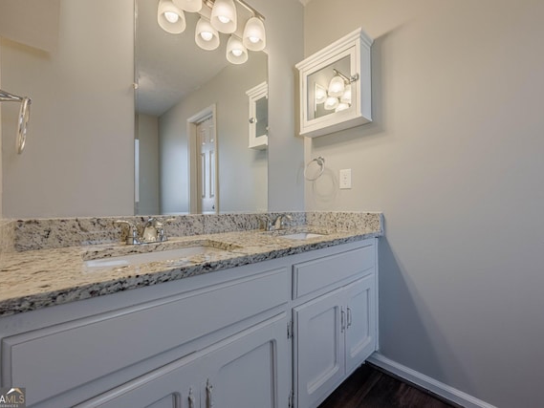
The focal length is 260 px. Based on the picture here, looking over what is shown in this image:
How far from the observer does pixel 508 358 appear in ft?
3.49

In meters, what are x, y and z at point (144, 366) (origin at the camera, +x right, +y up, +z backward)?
(-0.29, -0.37, -0.57)

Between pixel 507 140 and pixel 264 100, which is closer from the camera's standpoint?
pixel 507 140

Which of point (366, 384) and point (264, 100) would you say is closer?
point (366, 384)

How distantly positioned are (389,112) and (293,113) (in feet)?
2.14

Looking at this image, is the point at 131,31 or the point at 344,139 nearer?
the point at 131,31

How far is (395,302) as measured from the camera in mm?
1389

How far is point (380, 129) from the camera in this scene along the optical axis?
1435 millimetres

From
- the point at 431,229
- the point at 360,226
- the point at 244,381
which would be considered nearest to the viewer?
the point at 244,381

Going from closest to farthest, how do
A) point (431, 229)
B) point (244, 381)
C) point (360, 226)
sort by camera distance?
point (244, 381)
point (431, 229)
point (360, 226)

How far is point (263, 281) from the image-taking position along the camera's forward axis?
32.6 inches

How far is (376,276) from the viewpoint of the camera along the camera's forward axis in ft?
4.68

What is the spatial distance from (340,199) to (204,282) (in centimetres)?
116

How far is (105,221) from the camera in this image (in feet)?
3.31

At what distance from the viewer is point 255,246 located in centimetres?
92

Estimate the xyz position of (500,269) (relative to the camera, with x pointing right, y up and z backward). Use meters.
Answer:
(0.95, -0.28, -1.07)

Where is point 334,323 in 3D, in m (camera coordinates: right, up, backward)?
(0.27, -0.53, -1.13)

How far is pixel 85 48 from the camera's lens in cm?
100

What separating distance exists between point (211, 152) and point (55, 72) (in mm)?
675

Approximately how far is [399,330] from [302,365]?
0.70 metres

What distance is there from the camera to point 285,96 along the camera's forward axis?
1.76 meters

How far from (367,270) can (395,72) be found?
1.08 metres

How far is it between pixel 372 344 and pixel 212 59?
1770mm
